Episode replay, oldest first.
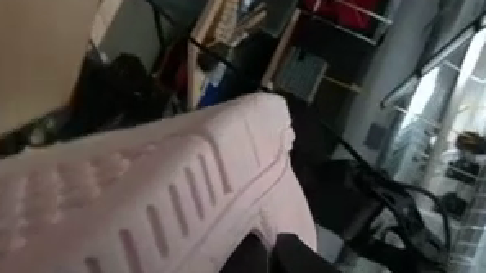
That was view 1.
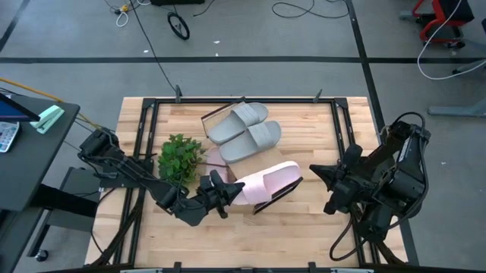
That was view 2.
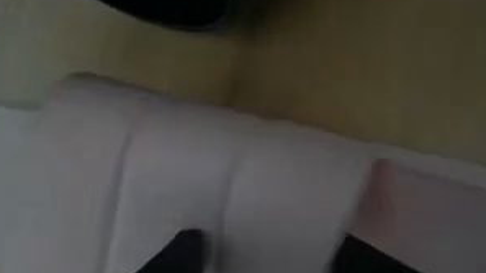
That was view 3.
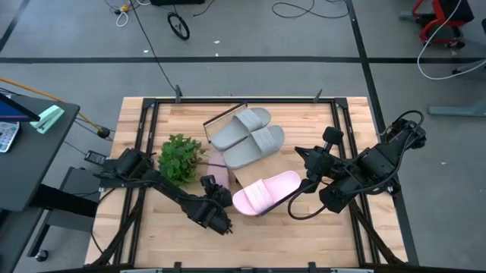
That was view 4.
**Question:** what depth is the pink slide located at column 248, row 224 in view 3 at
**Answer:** Maybe 0.4 feet.

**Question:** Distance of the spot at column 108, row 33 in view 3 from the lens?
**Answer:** 0.6 feet or so.

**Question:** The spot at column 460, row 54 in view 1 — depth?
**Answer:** It's roughly 16.0 feet from the lens.

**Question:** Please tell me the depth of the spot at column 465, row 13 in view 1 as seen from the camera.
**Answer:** 16.1 feet or so.

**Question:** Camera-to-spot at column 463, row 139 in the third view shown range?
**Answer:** The camera is 0.4 feet from the spot at column 463, row 139 in the third view shown.

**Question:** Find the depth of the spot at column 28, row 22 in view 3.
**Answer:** About 0.7 feet.

